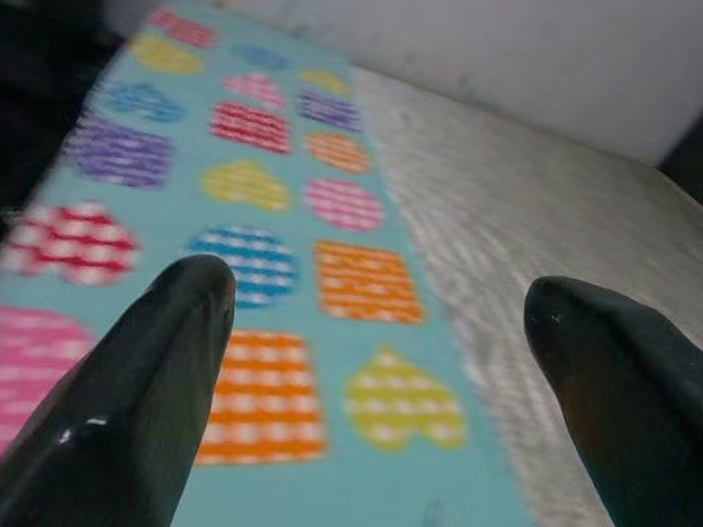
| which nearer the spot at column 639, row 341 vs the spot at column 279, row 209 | spot at column 639, row 341 |
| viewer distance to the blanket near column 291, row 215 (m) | 0.651 |
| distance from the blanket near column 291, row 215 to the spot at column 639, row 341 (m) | 0.600 |
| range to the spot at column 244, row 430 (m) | 0.392 |
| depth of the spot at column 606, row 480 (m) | 0.075 |
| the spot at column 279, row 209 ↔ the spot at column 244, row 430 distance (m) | 0.337 |
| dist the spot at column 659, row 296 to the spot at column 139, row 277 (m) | 0.899 |
